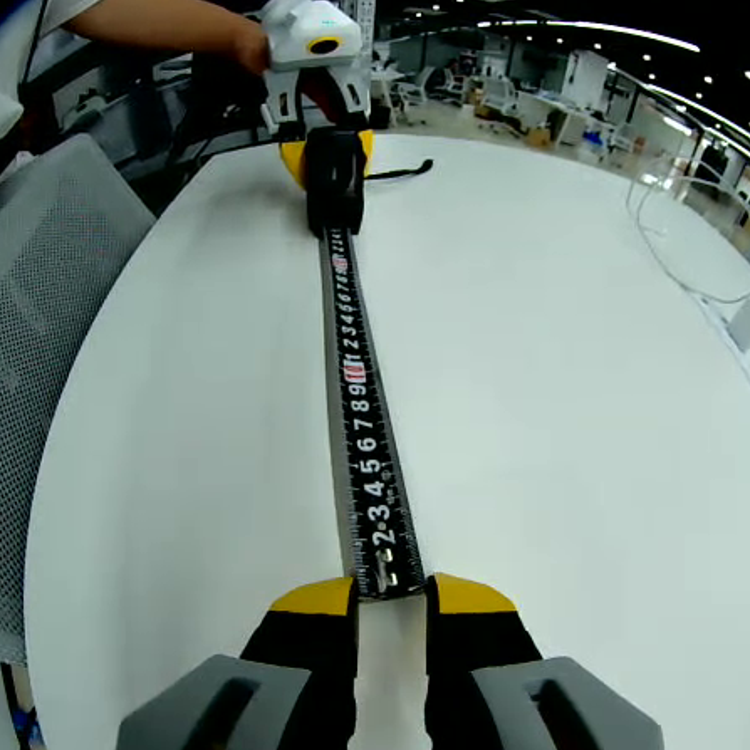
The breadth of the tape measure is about 27 millimeters.
